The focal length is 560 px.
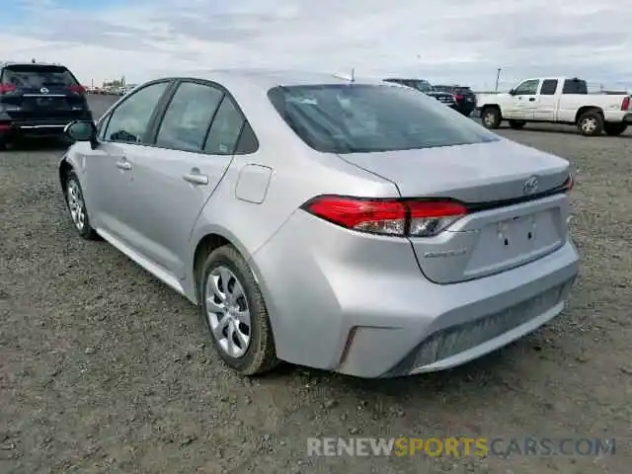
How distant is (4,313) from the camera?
12.0 feet

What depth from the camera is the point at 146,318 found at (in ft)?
11.9

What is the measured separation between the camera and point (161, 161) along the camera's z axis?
3.40 m

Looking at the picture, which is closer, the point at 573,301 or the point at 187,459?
the point at 187,459

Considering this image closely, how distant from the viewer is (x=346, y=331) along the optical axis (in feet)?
7.52

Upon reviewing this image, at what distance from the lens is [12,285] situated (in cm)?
411

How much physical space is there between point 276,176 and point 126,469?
1377 millimetres

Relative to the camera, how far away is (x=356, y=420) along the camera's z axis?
2.63m

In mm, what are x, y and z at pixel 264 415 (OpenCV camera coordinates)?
(-244, 839, 2650)

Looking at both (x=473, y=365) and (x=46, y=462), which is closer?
(x=46, y=462)

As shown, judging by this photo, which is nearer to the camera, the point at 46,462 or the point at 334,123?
the point at 46,462

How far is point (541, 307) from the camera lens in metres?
2.76

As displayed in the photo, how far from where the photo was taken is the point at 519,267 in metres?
2.56

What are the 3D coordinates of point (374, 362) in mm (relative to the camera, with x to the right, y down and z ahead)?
(245, 526, 2350)

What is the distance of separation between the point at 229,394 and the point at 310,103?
154 centimetres

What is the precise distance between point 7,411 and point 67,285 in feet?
5.29

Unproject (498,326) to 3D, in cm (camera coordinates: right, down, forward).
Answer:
(82, 40, 253)

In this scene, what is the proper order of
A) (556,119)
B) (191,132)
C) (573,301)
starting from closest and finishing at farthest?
1. (191,132)
2. (573,301)
3. (556,119)

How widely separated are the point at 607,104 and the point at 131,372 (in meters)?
17.8

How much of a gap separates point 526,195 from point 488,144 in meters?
0.53

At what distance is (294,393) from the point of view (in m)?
2.82

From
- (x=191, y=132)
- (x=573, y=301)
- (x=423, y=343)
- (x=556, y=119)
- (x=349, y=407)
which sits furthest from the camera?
(x=556, y=119)

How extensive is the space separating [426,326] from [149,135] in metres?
2.35
